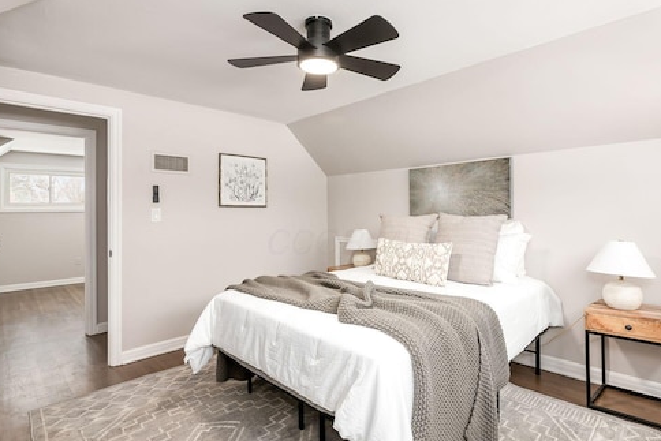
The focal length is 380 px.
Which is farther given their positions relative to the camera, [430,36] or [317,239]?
[317,239]

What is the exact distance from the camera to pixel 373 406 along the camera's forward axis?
1429 millimetres

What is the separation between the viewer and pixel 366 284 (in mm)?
2393

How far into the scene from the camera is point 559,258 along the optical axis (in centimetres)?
292

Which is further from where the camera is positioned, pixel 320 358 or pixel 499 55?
pixel 499 55

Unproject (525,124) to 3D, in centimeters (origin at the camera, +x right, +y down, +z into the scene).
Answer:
(150, -73, 289)

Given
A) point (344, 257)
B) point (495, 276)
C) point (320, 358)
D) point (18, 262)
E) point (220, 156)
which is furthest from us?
point (18, 262)

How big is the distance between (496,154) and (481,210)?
1.65 feet

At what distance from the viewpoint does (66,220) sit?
7.22 m

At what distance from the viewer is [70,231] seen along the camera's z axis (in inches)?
284

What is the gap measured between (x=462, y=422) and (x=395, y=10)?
2039mm

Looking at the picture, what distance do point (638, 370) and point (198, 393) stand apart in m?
3.12

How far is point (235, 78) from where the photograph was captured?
3.06 metres

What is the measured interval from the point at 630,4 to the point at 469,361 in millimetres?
1890

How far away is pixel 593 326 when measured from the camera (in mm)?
2348

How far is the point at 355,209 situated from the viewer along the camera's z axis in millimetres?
4632

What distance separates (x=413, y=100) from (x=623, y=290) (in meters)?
2.07

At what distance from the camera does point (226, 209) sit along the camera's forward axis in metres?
4.01

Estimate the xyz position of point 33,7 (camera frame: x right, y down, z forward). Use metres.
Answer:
(-1.51, -1.08, 2.12)

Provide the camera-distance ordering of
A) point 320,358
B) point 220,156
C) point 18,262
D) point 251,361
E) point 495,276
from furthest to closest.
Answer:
point 18,262
point 220,156
point 495,276
point 251,361
point 320,358

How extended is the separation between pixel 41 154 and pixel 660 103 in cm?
855

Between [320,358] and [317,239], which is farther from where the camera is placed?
[317,239]

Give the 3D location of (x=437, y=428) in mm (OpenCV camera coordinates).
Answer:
(443, 855, 1500)
